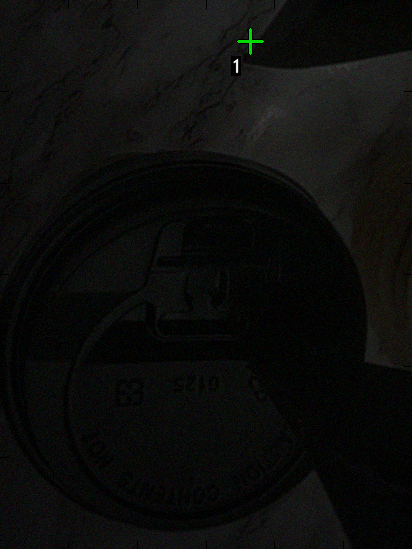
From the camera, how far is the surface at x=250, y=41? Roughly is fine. 253 mm.
